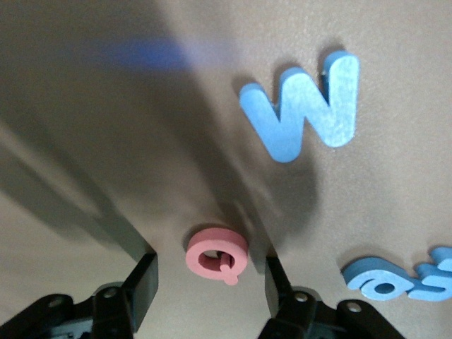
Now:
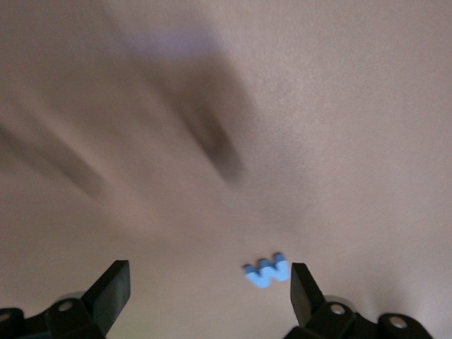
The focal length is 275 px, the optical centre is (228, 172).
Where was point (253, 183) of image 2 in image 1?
out of view
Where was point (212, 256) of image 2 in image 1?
[149, 10]
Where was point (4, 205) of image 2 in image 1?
out of view
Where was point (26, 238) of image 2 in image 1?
out of view
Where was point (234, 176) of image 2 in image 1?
out of view
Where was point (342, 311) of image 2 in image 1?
on the gripper
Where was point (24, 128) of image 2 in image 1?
out of view
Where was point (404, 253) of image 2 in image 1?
out of view
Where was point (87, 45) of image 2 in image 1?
out of view
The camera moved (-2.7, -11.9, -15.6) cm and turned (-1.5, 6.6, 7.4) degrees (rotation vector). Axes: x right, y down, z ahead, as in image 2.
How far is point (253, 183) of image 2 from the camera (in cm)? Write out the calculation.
Same point in image 1: out of view, so can't triangulate
Depth by eye ≈ 19.2 cm
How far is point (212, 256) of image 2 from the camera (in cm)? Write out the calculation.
Same point in image 1: (149, 10)
Lens distortion: small
Corrected for the turn = (149, 10) rotated by (1.5, -6.6, -7.4) degrees = (89, 7)
Disparity in y = 7 − 256 = -249 px
Pixels from centre = 7 − 172 = -165 px
Depth = (focal length × move down − pixels from centre × move ahead) ÷ disparity = (275 × (-11.9) − (-165) × (-15.6)) ÷ (-249) = (-3272.5 − 2574) ÷ (-249) = -5846.5 ÷ (-249) = 23.5 cm
